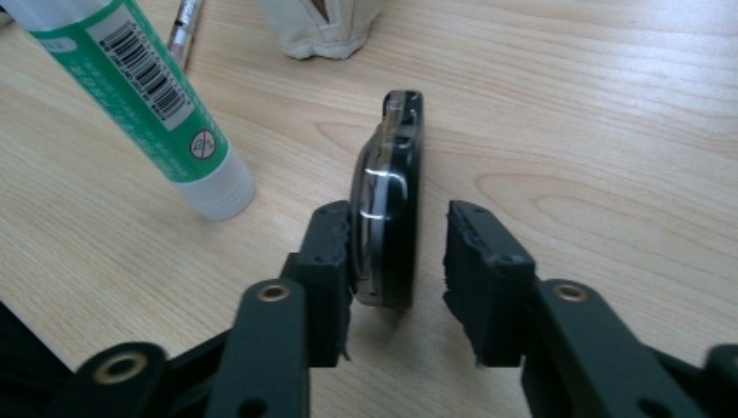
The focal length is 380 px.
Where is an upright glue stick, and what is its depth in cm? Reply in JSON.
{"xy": [145, 96], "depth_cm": 10.1}
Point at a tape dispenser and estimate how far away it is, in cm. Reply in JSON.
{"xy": [392, 204], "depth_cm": 8.2}
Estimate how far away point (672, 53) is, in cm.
16.4
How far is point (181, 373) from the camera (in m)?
0.061
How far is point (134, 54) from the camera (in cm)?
9.5
